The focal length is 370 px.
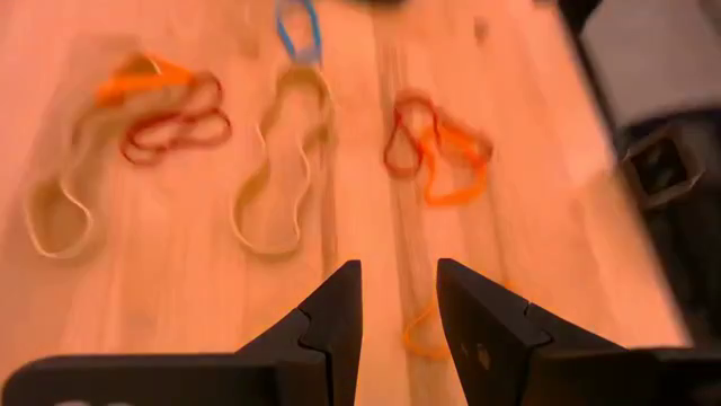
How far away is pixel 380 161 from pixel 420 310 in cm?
10.5

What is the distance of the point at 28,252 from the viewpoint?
0.208 meters

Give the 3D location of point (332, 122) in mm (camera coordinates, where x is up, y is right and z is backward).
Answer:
(62, -22, -269)

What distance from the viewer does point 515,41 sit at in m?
0.327

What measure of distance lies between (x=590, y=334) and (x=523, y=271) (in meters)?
0.189

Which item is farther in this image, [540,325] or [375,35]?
[375,35]

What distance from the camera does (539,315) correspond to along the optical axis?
6.9 centimetres

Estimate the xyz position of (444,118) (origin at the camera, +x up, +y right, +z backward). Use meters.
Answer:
(0.067, 0.062, -0.281)

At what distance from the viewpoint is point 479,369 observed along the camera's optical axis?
0.077 metres

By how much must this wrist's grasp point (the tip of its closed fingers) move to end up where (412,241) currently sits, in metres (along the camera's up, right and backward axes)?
(-0.004, 0.022, -0.128)

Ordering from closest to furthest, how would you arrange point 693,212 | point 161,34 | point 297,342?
point 297,342 → point 693,212 → point 161,34

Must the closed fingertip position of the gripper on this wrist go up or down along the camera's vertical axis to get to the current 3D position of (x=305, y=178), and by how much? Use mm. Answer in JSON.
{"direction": "up", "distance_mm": 38}

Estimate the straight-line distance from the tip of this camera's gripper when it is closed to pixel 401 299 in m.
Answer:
0.119

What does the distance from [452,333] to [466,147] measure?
0.668ft

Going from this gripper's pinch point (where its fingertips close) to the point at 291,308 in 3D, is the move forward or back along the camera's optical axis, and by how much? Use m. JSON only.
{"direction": "forward", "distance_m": 0.103}

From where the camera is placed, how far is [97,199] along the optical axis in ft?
0.741

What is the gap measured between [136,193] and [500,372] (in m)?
0.238

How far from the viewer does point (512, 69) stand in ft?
1.023

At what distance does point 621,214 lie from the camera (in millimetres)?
263

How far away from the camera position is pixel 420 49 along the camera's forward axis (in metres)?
0.310

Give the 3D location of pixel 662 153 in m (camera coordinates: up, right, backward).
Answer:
(0.036, 0.202, -0.243)

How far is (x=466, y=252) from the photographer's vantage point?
0.238 m

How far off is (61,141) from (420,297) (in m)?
0.255

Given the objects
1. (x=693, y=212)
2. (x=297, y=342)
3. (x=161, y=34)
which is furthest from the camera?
(x=161, y=34)

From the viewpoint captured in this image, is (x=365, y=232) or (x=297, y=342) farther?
(x=365, y=232)

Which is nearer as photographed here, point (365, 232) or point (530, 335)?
point (530, 335)

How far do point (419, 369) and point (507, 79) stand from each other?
24.0cm
